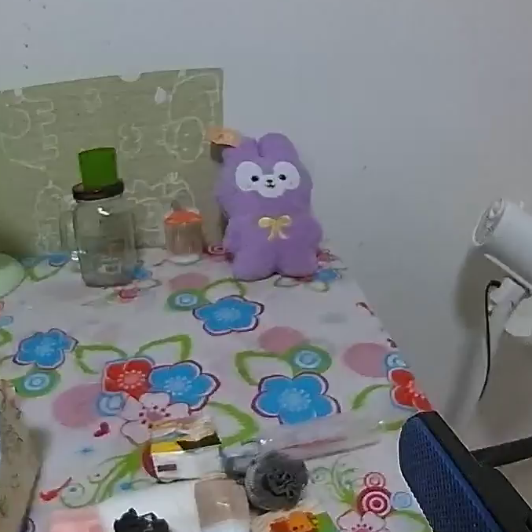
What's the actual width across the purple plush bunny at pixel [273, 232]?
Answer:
Around 4.7in, I'd say.
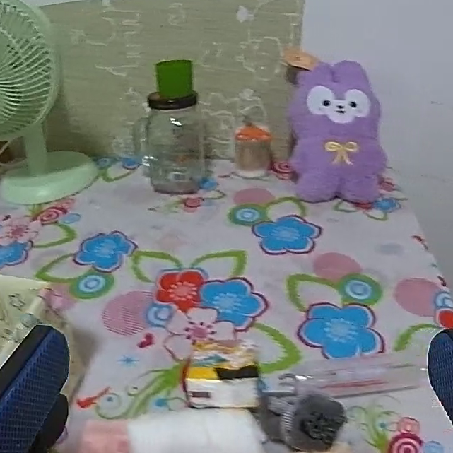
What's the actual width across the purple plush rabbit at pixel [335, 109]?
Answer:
Around 4.7in, I'd say.
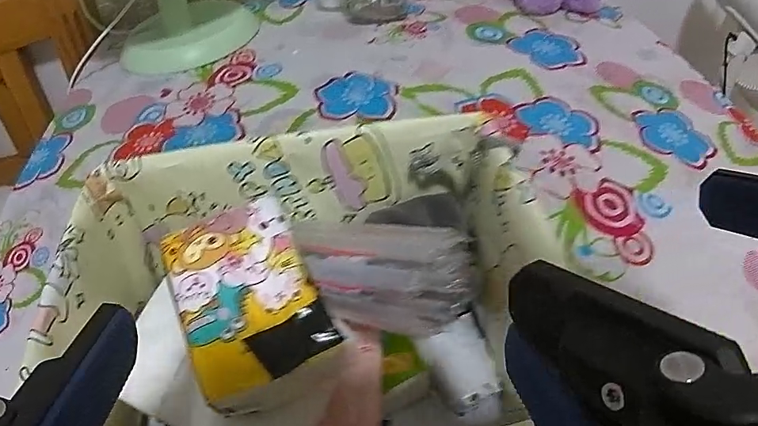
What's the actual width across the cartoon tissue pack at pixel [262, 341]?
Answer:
Around 1.9in, I'd say.
